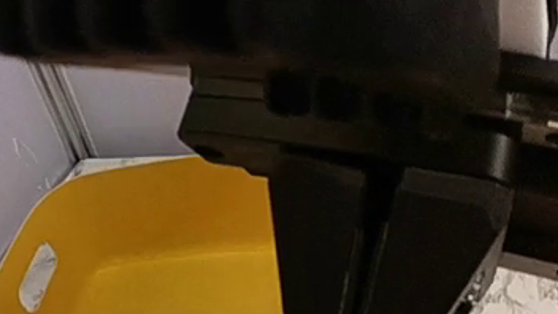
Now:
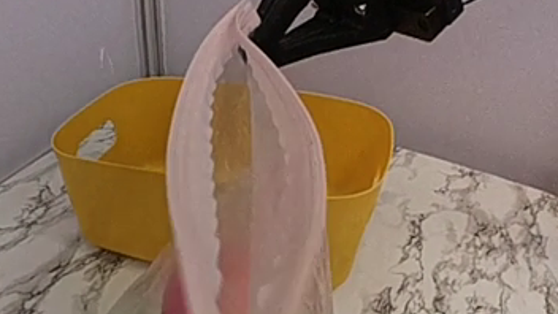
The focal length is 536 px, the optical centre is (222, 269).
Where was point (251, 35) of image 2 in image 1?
moved
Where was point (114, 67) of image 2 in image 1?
[34, 151]
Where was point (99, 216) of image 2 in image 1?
out of view
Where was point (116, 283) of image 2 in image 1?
out of view
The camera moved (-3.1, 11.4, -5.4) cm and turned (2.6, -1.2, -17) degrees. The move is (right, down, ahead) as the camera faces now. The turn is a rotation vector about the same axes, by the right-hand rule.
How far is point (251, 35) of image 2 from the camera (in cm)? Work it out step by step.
In image 1: it moved, so can't triangulate
Depth ~ 24.0 cm
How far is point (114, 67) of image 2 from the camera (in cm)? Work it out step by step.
In image 1: (34, 151)
Lens distortion: too large to triangulate
Depth ~ 81.2 cm
